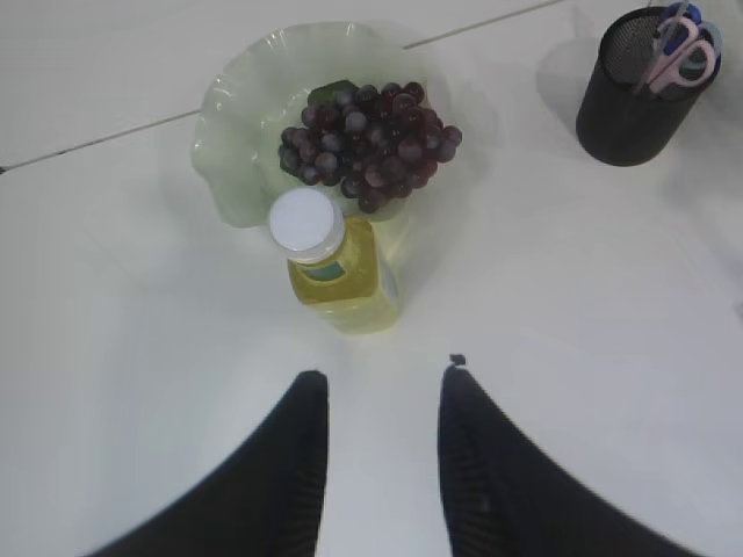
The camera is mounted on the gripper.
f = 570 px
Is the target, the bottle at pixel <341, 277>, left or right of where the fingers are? Left.
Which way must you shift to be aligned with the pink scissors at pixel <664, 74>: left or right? Right.
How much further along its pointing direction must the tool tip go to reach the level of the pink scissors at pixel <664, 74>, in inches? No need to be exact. Around 14 in.
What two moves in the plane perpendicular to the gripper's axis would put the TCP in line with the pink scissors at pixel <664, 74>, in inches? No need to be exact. Right 9 in / up 2 in.
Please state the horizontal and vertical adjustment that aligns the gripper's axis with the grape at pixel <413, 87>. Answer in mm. Right 29 mm / up 40 mm.
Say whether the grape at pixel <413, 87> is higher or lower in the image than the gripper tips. Higher.
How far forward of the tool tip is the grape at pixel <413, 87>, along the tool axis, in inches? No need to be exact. Around 16 in.
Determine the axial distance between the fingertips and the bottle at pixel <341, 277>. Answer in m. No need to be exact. Around 0.23 m.
